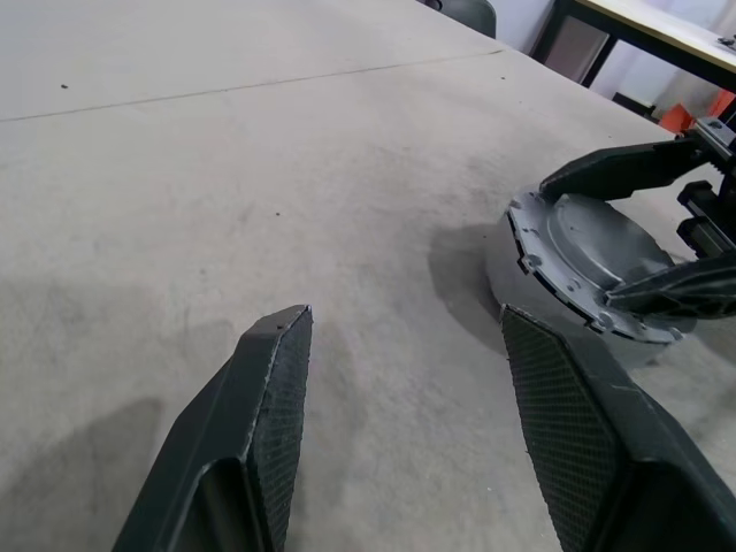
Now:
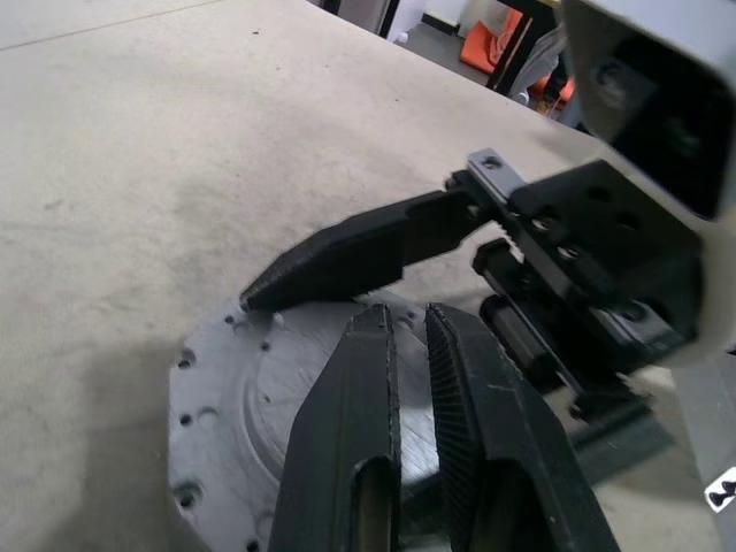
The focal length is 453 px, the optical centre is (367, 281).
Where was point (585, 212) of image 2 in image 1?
out of view
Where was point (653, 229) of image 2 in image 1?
out of view
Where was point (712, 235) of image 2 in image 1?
out of view
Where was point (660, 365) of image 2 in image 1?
out of view
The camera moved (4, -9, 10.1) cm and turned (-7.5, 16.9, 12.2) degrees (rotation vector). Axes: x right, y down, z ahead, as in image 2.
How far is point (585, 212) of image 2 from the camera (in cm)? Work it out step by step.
Match in image 1: out of view, so can't triangulate
Depth ≈ 11.7 cm
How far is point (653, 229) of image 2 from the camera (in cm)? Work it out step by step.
Match in image 1: out of view, so can't triangulate
Depth ≈ 11.1 cm
